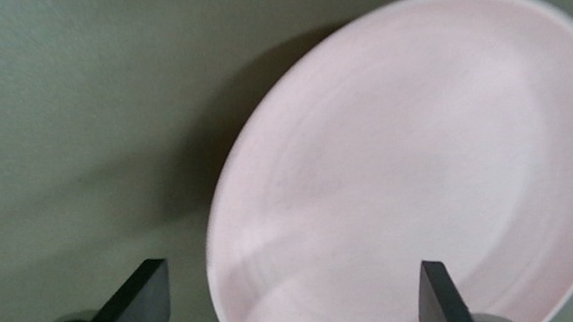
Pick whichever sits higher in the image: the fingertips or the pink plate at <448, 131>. The pink plate at <448, 131>
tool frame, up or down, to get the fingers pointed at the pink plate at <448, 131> Up
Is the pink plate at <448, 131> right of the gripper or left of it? Right
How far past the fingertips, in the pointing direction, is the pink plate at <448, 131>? 5.4 centimetres
